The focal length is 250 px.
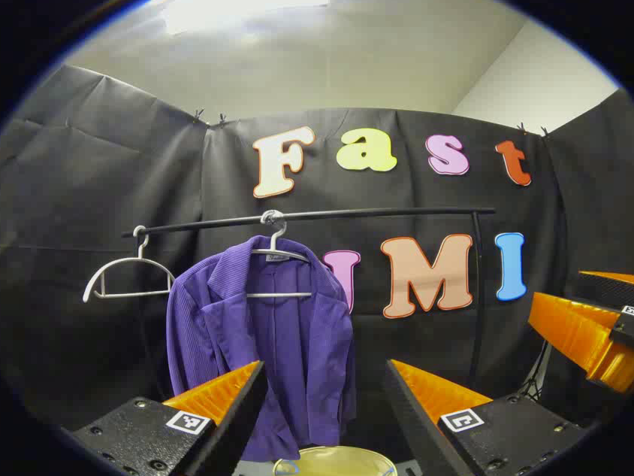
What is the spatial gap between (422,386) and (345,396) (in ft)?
1.73

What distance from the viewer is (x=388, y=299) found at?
73.2 centimetres

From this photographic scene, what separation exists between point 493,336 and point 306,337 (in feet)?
2.26

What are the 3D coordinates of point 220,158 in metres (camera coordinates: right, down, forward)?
(-0.431, -0.410, 0.964)

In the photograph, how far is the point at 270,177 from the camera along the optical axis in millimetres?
893

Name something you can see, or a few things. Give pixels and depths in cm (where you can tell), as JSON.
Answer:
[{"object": "black rail", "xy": [370, 213], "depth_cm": 47.3}, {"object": "purple jacket", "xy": [265, 332], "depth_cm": 46.2}, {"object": "empty white hanger", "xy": [126, 276]}]

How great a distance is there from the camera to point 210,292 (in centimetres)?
36.3

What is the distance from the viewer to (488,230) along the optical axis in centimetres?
75.8

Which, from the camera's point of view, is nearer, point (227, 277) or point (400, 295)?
point (227, 277)

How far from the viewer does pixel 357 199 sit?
817mm

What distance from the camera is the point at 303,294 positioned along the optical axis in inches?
19.09

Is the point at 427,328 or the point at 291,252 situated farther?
the point at 427,328

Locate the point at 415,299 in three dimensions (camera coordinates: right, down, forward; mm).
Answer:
(327, 228, 722)

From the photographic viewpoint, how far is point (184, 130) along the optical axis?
2.751 ft

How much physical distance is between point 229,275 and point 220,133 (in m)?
0.96

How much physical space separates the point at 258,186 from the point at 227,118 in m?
0.59

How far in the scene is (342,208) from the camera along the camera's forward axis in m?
0.82
